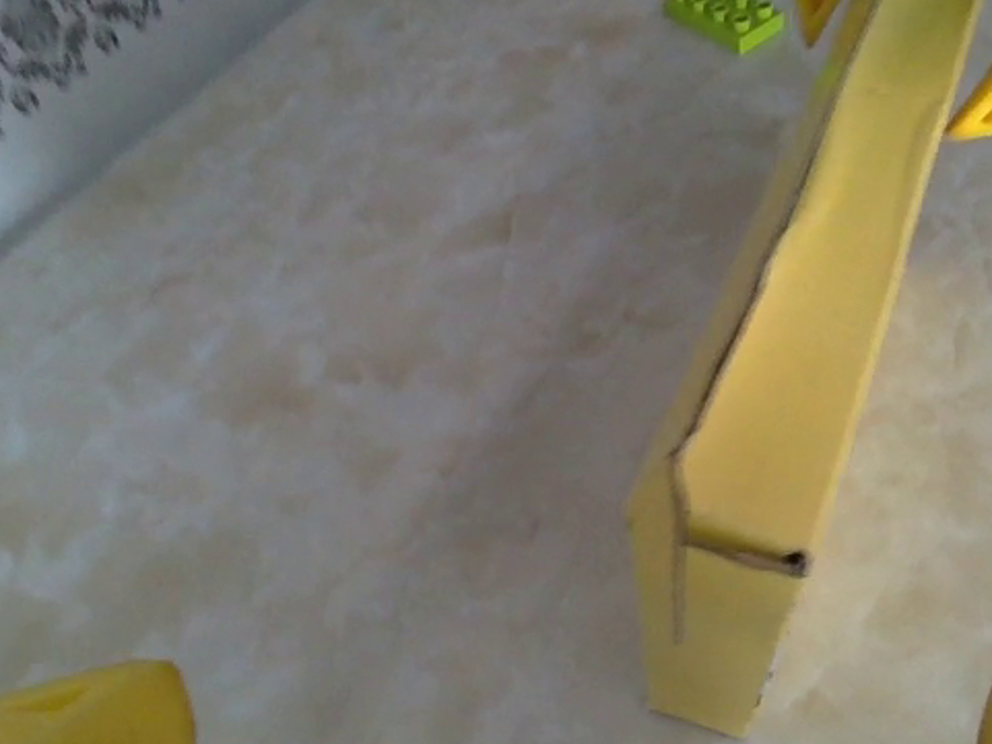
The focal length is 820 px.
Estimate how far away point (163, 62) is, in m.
0.500
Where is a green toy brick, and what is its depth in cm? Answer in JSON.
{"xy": [708, 5], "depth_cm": 44.1}
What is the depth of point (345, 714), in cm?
26.6
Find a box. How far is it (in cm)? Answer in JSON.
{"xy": [731, 499], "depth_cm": 13.4}
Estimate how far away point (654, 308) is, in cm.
34.0
